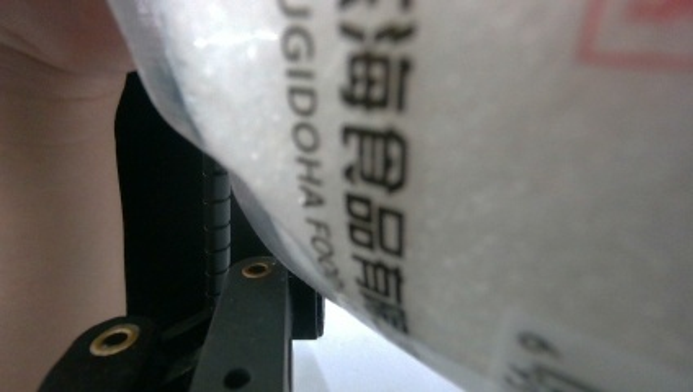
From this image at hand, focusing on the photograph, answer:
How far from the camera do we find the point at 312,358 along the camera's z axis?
0.286m

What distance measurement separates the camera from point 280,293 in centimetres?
8.0

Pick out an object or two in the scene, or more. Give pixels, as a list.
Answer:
- bag (491, 162)

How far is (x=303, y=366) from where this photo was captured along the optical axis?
0.286 meters

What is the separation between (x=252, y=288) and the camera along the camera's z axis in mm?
81

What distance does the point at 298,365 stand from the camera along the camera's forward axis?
0.944 feet
